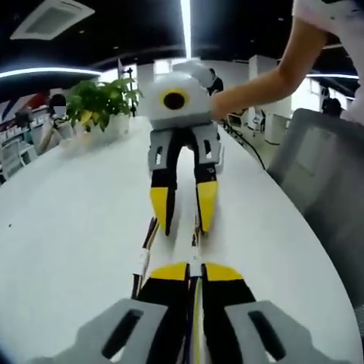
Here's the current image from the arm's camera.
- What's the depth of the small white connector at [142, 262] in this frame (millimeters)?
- Its depth is about 151 millimeters.
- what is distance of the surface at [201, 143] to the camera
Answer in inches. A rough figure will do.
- The surface at [201, 143] sits about 7 inches away.
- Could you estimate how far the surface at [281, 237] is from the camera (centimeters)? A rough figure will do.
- Somewhere near 17 centimeters.
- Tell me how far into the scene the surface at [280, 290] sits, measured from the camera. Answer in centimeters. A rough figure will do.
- Roughly 11 centimeters from the viewpoint.
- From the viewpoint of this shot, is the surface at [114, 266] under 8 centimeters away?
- No.
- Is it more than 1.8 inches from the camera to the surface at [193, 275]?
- Yes.
